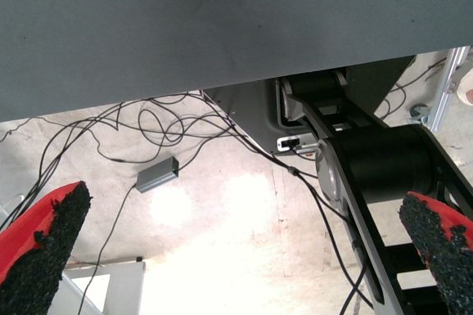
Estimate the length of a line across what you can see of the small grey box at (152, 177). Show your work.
True size ≈ 20.5 cm
Edges: (135, 186), (178, 165)
Size in the image = √((178 − 135)² + (186 − 165)²) = 48 px
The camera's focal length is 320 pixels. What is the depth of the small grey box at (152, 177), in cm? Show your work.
Distance = focal length × true size ÷ size in the image = 320 × 20.5 ÷ 48 = 136.7 cm
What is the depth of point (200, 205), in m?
1.47
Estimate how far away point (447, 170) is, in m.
0.45
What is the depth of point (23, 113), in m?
0.24
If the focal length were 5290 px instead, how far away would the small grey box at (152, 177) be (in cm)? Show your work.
Distance = focal length × true size ÷ size in the image = 5290 × 20.5 ÷ 48 = 2259.3 cm
